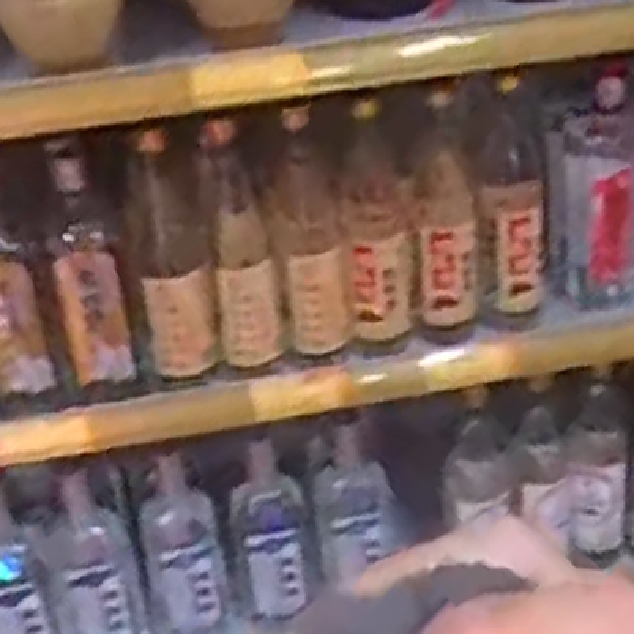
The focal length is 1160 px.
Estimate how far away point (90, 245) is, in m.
1.031
